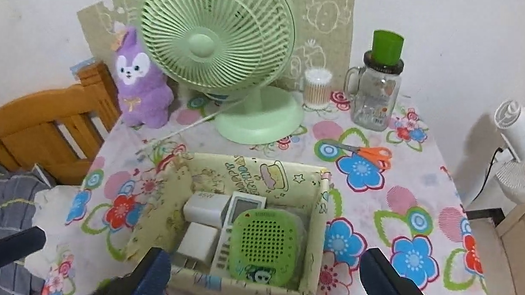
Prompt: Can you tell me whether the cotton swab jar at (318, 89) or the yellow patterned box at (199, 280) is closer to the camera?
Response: yellow patterned box

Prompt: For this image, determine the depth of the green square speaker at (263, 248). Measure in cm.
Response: 28.3

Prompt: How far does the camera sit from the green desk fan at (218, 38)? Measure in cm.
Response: 27.1

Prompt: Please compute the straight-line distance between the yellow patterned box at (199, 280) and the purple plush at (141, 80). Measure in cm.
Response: 41.2

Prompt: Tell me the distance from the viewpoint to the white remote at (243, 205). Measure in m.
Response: 0.330

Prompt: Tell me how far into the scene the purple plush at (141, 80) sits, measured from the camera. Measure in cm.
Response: 45.0

